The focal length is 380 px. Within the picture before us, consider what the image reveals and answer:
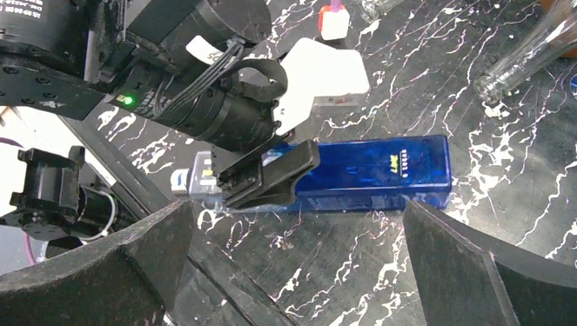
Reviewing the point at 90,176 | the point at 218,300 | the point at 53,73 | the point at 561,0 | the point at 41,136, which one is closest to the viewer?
the point at 53,73

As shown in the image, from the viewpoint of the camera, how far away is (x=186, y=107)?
0.257 metres

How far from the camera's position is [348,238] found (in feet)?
1.357

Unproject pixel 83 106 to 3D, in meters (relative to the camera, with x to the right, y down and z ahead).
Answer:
(-0.121, -0.033, 0.226)

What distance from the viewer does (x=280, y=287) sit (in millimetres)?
418

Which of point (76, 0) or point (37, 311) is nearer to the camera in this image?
point (37, 311)

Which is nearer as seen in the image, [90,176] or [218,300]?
[218,300]

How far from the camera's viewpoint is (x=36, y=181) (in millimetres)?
387

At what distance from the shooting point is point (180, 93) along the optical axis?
0.243 meters

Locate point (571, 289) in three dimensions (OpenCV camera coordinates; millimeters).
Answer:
(45, 20, 58)

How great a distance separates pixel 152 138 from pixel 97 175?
0.098 m

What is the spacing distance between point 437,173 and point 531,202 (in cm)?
12.0

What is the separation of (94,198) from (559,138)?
0.539 m

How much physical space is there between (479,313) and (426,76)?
41.2 centimetres

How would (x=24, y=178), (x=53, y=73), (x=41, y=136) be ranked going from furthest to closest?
1. (x=41, y=136)
2. (x=24, y=178)
3. (x=53, y=73)

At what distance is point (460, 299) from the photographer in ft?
0.313

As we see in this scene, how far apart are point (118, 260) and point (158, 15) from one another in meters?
0.148

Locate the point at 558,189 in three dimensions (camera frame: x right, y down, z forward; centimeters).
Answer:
(27.2, 2.7, 36.7)

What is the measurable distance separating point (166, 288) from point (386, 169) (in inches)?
10.40

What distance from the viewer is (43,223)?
40.3 centimetres

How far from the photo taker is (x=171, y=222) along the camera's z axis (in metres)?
0.125

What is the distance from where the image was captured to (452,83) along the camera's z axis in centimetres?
44.0

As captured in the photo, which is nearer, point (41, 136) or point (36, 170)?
point (36, 170)
